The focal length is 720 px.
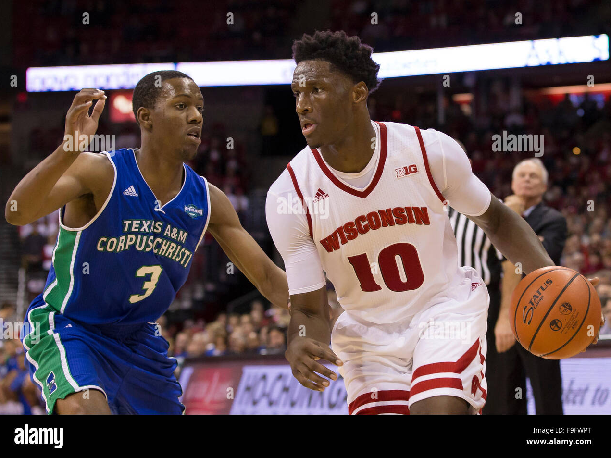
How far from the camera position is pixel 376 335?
10.7 feet

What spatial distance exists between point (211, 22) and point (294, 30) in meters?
2.04

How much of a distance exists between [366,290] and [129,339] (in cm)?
121

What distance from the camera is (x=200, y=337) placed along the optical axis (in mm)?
9253

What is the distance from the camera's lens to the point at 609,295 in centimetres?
697

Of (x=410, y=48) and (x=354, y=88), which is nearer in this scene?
(x=354, y=88)

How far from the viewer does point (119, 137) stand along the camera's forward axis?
16531mm

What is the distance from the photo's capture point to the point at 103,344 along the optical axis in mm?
3403

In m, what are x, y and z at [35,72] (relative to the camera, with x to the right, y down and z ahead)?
(-6.04, -3.50, 16.01)

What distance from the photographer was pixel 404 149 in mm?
3261

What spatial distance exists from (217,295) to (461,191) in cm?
1035

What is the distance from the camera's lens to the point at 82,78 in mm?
15888

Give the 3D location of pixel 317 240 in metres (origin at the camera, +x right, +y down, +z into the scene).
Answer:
(0.06, 0.05, 3.29)

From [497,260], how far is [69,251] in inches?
128

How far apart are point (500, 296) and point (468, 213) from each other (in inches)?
94.0

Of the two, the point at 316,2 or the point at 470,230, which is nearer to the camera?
the point at 470,230

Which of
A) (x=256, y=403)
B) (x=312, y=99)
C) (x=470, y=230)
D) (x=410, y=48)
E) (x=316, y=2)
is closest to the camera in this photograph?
(x=312, y=99)

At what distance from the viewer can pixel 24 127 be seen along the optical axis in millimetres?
18208

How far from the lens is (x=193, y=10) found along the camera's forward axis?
698 inches

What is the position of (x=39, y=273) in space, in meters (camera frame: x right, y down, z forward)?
(-4.75, 0.79, 12.77)

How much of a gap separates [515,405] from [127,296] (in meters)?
3.15

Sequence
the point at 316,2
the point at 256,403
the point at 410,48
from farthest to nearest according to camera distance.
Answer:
1. the point at 316,2
2. the point at 410,48
3. the point at 256,403

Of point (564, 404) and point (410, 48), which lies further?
point (410, 48)
